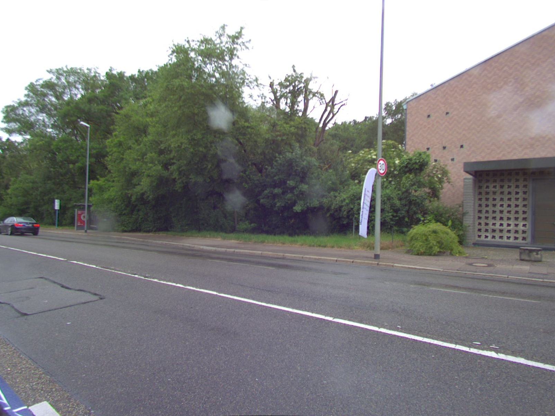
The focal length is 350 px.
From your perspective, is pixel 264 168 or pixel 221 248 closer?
pixel 221 248

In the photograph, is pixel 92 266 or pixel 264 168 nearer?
pixel 92 266

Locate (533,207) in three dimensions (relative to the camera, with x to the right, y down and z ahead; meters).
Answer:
(11.89, -0.02, 16.48)

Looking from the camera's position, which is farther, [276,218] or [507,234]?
[276,218]

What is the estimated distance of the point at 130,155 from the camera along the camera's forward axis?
89.3ft

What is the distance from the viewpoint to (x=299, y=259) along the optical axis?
12985 mm

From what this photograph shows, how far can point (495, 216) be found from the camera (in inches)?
682

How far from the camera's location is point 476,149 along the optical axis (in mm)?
21024

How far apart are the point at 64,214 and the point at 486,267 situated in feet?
157

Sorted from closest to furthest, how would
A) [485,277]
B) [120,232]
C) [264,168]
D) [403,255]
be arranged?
[485,277]
[403,255]
[264,168]
[120,232]

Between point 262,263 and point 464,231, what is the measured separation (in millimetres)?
10948

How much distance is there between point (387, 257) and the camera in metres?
12.5

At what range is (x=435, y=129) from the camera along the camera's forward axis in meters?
22.4

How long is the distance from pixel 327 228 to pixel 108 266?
1391 centimetres

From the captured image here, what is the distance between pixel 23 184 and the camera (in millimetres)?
49863

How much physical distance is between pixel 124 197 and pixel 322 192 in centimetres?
1945

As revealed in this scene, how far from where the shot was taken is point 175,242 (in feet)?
70.5

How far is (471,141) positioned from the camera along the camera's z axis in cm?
2121

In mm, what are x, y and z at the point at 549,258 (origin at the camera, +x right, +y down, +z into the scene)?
(9712, 1746, 12692)

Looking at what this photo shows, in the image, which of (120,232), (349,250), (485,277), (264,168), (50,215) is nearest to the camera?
(485,277)

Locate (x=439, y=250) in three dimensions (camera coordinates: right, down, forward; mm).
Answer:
(5874, 1492, 12795)

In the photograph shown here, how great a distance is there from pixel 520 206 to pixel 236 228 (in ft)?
79.2

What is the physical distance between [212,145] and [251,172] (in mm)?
2968
